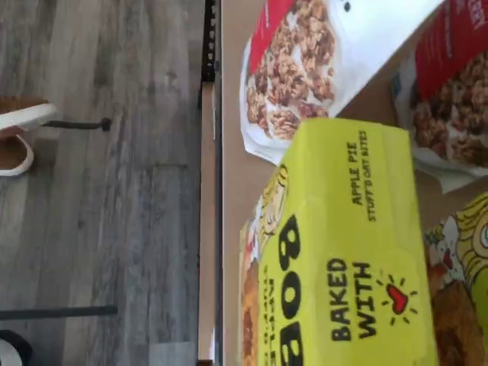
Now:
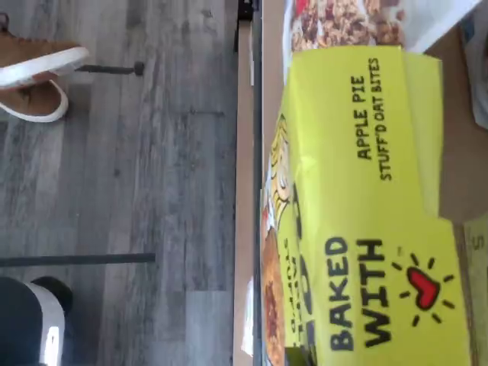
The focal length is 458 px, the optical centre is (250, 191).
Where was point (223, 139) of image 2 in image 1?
[187, 190]
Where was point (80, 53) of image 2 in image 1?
[48, 109]
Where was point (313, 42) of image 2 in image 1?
[264, 94]
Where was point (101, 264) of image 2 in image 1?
[62, 317]
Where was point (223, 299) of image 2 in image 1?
[187, 350]
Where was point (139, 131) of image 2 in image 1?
[105, 184]
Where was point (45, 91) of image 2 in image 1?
[10, 146]
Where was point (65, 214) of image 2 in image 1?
[26, 267]
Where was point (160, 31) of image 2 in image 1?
[127, 90]
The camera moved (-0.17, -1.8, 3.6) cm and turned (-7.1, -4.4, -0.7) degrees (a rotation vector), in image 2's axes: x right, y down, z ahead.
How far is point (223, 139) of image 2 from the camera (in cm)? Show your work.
Same point in image 1: (187, 190)
Lens distortion: small
Without the rotation = (187, 190) rotated by (7.1, 4.4, 0.7) degrees = (223, 133)
Parallax in y = 133 - 139 = -6 px, too small to triangulate
Depth ≈ 109.5 cm
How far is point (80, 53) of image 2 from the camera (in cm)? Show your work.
Same point in image 1: (48, 109)
Lens distortion: small
Without the rotation = (48, 109) rotated by (7.1, 4.4, 0.7) degrees = (85, 50)
Parallax in x = 85 - 80 = 5 px, too small to triangulate
Depth ≈ 95.8 cm
